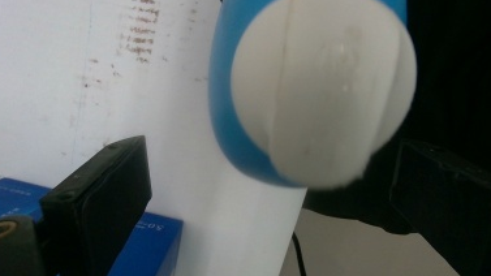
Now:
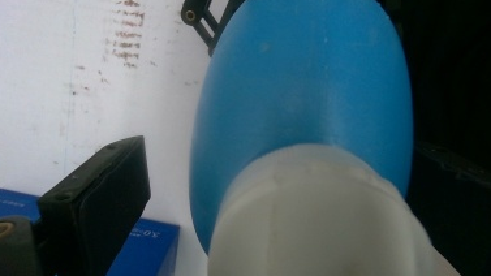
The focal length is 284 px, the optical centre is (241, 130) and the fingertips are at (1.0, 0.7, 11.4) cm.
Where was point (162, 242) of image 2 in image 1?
[165, 236]
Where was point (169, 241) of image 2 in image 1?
[173, 235]
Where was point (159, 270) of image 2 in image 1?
[161, 265]
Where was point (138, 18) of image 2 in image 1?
[153, 15]
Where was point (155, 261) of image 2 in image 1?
[159, 252]
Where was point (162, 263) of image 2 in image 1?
[164, 258]
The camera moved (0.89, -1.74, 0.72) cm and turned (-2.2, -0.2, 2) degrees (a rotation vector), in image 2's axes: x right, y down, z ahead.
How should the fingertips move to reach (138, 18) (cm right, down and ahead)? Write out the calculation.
Match in image 1: (153, 15)
Lens distortion: small
Without the rotation = (153, 15) rotated by (2.2, 0.2, -2) degrees = (148, 5)
Parallax in y = 5 - 18 = -13 px
Pixels from centre = 5 - 130 = -125 px
Depth = (focal length × move down - pixels from centre × move ahead) / parallax = (284 × (-1.74) - (-125) × 0.72) / (-13) = (-494.16 - (-90)) / (-13) = -404.16 / (-13) = 31.1 cm
Right of the camera = (x - centre x) × depth / focal length = (138 - 241) × 31.1 / 284 = -11.3 cm
Down from the camera = (y - centre y) × depth / focal length = (18 - 130) × 31.1 / 284 = -12.3 cm
From the fingertips = (right, down, depth) - fingertips = (-11.3, -12.3, 31.1) - (1.0, 0.7, 11.4) = (-12.3, -13.0, 19.7) cm
Would the fingertips close on that exact spot? no
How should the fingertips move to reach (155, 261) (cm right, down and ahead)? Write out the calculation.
Match in image 1: (159, 252)
Lens distortion: small
Without the rotation = (159, 252) rotated by (2.2, 0.2, -2) degrees = (165, 242)
Parallax in y = 242 - 261 = -19 px
Pixels from centre = 242 - 130 = 112 px
Depth = (focal length × move down - pixels from centre × move ahead) / parallax = (284 × (-1.74) - 112 × 0.72) / (-19) = (-494.16 - 80.64) / (-19) = -574.8 / (-19) = 30.3 cm
Right of the camera = (x - centre x) × depth / focal length = (155 - 241) × 30.3 / 284 = -9.2 cm
Down from the camera = (y - centre y) × depth / focal length = (261 - 130) × 30.3 / 284 = 14.0 cm
From the fingertips = (right, down, depth) - fingertips = (-9.2, 14.0, 30.3) - (1.0, 0.7, 11.4) = (-10.2, 13.3, 18.9) cm
Would the fingertips close on that exact spot? no
